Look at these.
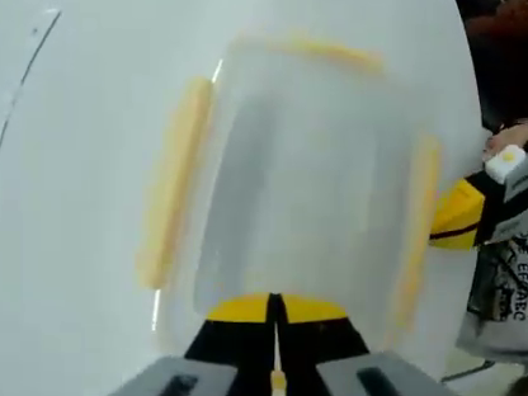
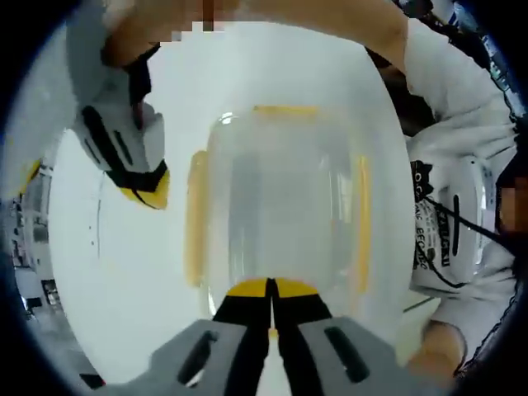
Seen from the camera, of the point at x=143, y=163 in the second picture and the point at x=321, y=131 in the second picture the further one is the point at x=321, y=131 in the second picture.
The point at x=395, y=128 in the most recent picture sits 21.3 cm from the camera.
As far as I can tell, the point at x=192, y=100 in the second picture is 23.7 cm from the camera.
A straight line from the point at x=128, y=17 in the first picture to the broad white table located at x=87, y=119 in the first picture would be 12.6 cm long.
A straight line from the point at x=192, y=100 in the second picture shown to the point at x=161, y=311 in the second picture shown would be 34.4 cm long.
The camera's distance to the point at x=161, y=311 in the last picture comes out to 18.8 cm.
